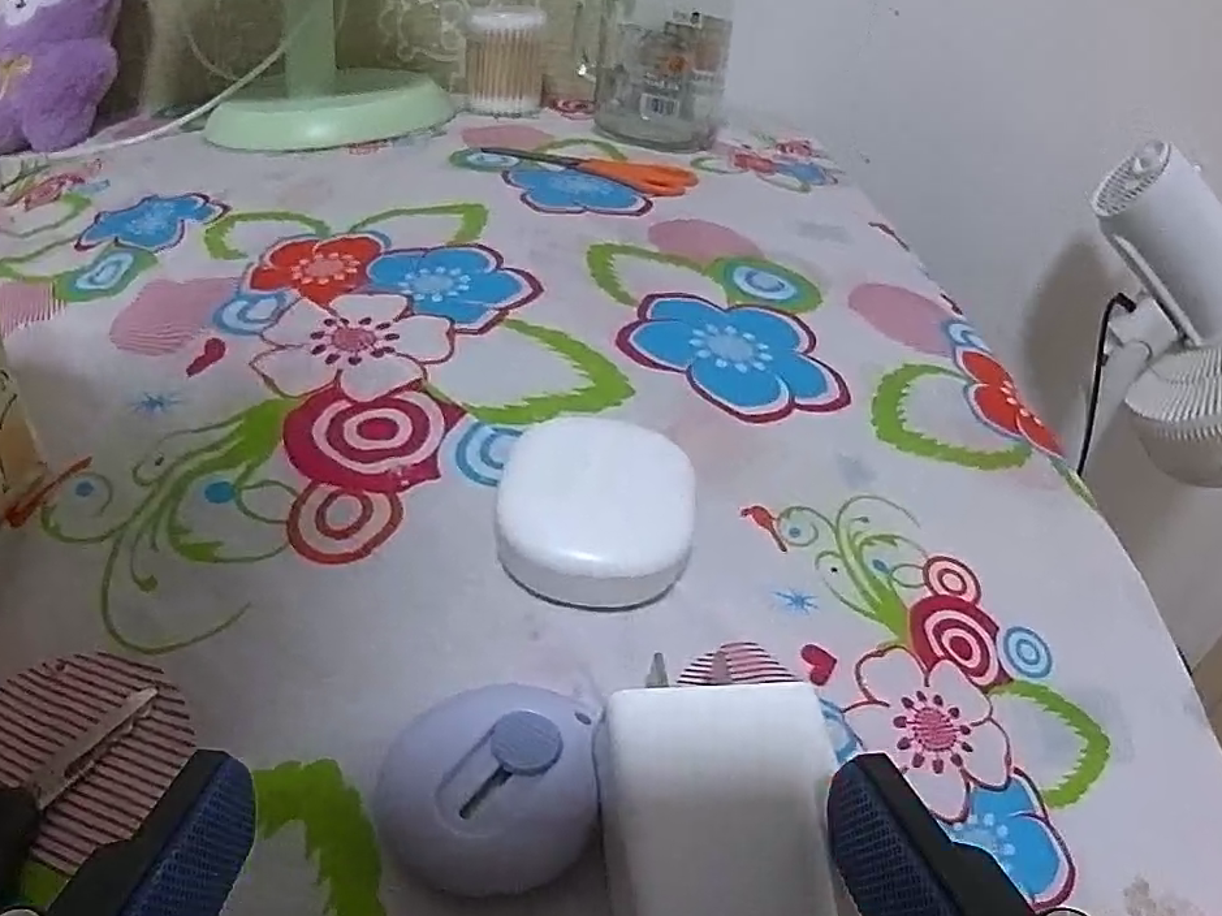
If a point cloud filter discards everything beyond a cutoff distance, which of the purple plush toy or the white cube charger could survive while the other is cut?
The white cube charger.
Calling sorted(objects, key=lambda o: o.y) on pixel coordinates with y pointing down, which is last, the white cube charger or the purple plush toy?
The white cube charger.
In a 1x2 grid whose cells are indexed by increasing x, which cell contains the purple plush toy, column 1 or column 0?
Column 0.
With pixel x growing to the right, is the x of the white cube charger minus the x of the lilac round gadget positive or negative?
Positive.
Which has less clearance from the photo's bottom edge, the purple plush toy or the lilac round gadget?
The lilac round gadget.
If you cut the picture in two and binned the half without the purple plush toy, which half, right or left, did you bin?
Right.
